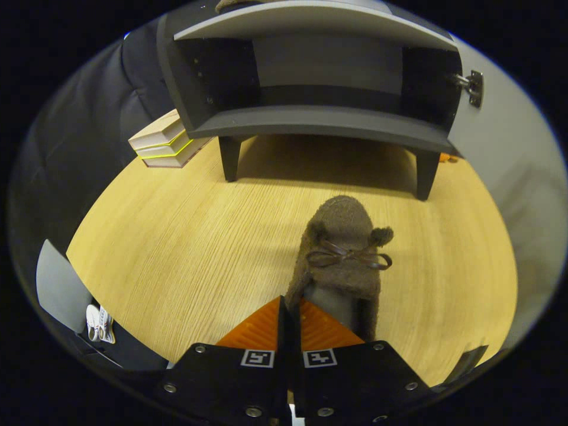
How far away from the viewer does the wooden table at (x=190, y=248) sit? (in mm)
223 millimetres.
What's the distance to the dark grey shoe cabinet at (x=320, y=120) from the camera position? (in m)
0.178 metres.
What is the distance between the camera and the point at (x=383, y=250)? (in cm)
18.3 centimetres.
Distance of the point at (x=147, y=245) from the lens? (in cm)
23.7 centimetres.
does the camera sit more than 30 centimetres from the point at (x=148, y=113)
Yes.
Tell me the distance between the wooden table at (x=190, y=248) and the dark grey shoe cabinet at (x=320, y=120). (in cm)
22.8 centimetres.
